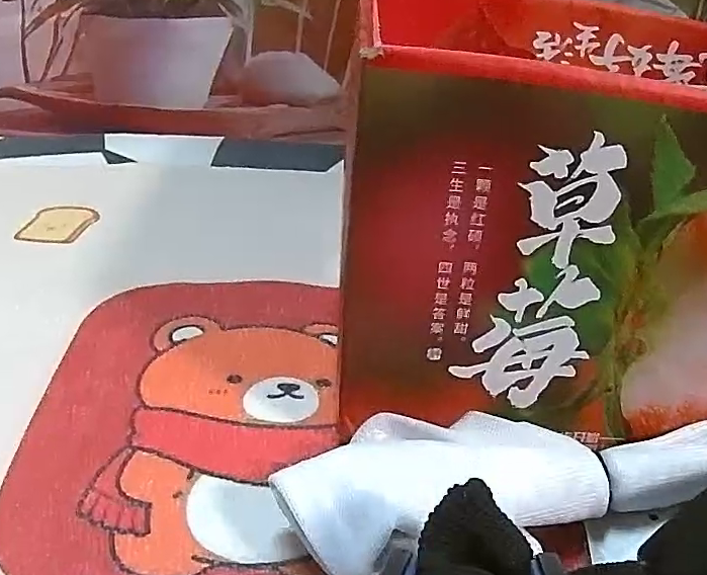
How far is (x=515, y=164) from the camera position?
19.0 cm

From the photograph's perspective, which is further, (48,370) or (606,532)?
(48,370)

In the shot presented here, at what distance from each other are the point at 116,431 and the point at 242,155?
27.8cm

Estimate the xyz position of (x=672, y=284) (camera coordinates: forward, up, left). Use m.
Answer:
(0.204, 0.002, -0.092)

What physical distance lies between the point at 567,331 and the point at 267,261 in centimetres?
17.1

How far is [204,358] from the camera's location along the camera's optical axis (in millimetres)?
279

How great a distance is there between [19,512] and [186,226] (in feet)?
0.655

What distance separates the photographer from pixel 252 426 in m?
0.246

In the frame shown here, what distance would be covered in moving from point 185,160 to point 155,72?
0.688ft

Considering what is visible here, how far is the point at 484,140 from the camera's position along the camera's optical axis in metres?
0.187

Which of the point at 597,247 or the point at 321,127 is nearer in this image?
the point at 597,247

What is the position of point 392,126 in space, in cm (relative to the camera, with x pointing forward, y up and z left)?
(18.6, 4.1, -0.9)

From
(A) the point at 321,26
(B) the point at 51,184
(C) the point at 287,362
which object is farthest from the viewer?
(A) the point at 321,26

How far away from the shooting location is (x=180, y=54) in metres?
0.624

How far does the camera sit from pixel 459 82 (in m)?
0.180

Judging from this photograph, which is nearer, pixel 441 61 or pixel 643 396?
pixel 441 61

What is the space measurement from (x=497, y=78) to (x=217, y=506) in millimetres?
141

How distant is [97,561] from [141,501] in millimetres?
26

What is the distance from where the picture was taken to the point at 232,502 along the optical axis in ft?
0.706

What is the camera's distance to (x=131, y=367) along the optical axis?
0.890ft

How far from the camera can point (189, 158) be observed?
1.554 ft

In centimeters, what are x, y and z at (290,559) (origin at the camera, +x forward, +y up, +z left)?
(19.7, -7.4, 1.9)

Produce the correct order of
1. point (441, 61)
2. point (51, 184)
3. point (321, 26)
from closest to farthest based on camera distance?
point (441, 61) → point (51, 184) → point (321, 26)
